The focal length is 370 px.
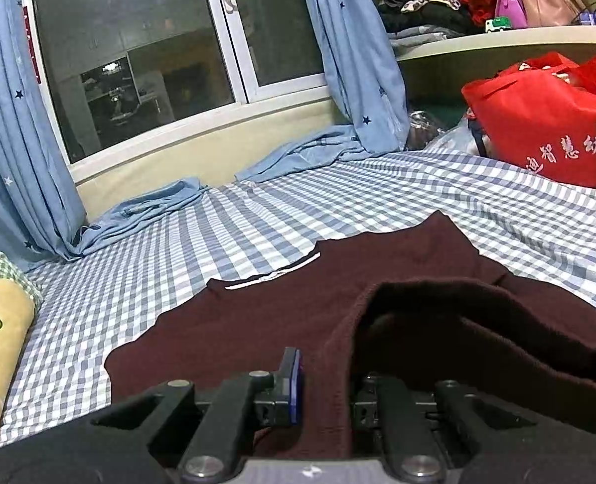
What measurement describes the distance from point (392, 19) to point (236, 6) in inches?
25.41

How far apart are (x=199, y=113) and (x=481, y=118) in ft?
3.559

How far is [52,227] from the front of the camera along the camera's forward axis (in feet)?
3.435

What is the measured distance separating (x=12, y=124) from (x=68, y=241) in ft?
1.504

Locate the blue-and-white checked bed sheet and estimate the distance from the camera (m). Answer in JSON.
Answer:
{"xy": [359, 193], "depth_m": 0.918}

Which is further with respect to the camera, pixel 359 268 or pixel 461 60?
pixel 461 60

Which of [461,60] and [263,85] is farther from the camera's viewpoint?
[263,85]

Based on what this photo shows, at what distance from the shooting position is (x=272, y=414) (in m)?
0.093

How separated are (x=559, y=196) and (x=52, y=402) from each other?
98.1cm

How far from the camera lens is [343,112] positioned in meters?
1.403

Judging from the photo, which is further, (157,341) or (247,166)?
(247,166)

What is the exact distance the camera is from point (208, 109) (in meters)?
1.456

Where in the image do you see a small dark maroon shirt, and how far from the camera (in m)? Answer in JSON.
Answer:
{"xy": [288, 302], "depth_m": 0.520}

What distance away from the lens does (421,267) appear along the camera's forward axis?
0.500 meters

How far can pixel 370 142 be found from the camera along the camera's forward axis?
1.280 m

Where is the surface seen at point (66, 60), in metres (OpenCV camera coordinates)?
(-0.947, -0.760, 1.161)

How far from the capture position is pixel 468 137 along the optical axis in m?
1.044

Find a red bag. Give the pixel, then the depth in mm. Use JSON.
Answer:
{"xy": [573, 123], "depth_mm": 553}

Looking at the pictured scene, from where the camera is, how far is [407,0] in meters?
1.170

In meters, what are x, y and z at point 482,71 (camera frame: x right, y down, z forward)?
(0.679, -0.657, 1.160)
